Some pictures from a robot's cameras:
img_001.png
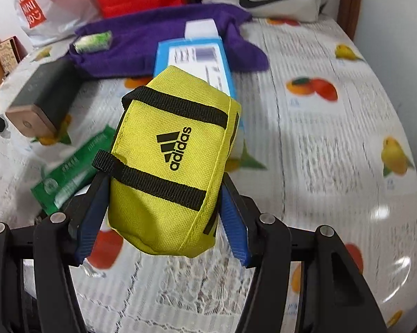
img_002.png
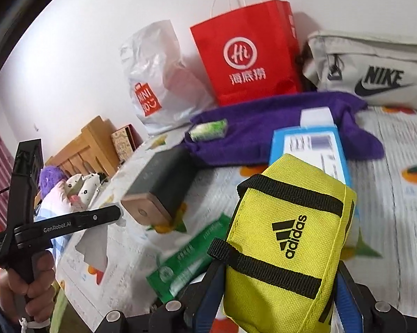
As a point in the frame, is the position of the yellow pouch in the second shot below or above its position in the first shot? Below.
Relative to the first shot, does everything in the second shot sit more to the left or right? Right.
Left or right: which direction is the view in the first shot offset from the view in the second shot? Right.
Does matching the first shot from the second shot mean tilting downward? Yes.
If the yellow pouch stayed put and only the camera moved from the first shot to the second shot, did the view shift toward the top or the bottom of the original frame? The top.
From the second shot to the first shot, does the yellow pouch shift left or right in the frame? Left.
